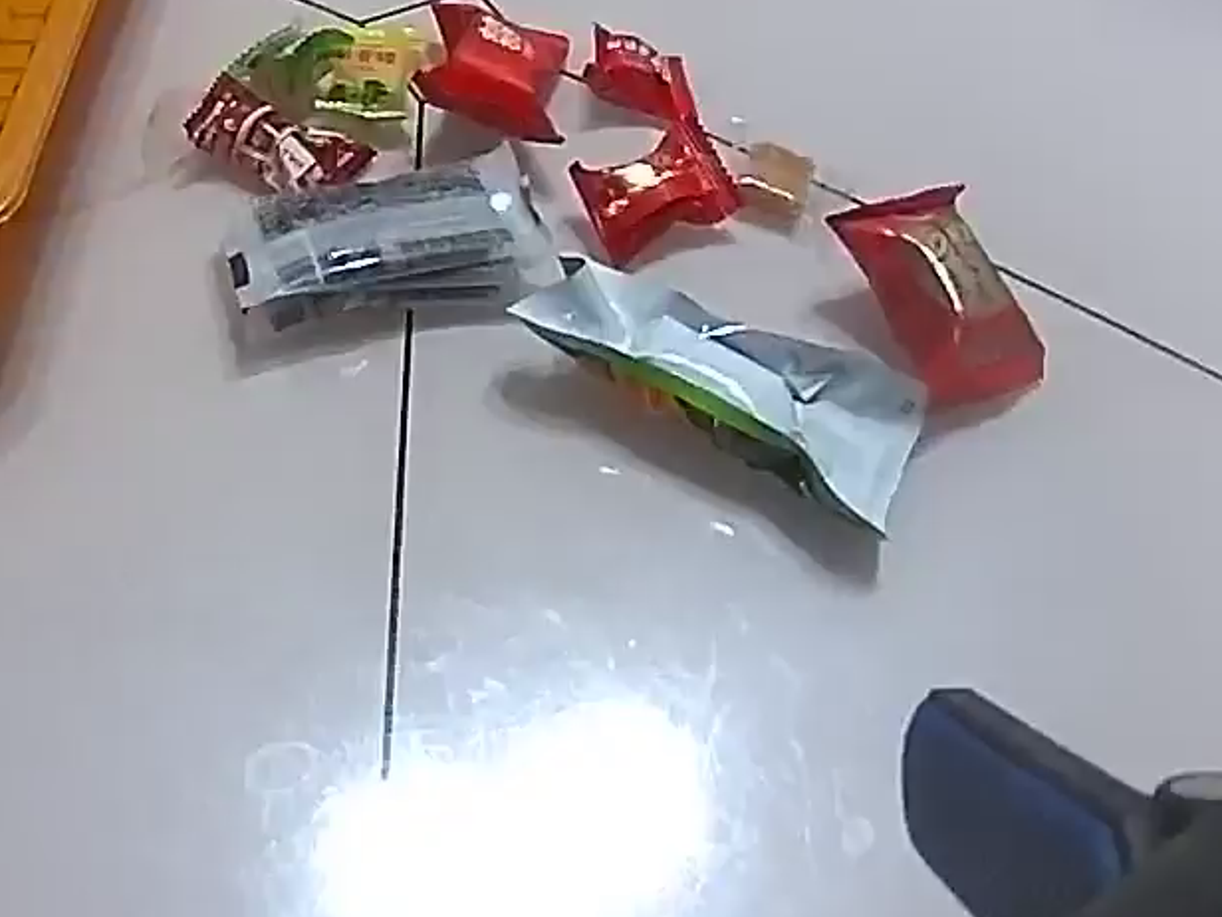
In terms of the image's left and right, which way does the large red packet at <939, 292> go to reach the silver pouch? left
Which way in the image, up or down, should the robot move the green packet at <308, 54> to put it at the silver pouch? down
Image-space vertical direction needed to move the green packet at <308, 54> onto the large red packet at <939, 292>: up or down? down
Consider the large red packet at <939, 292>. Is the green packet at <308, 54> to its right or its left in the image? left
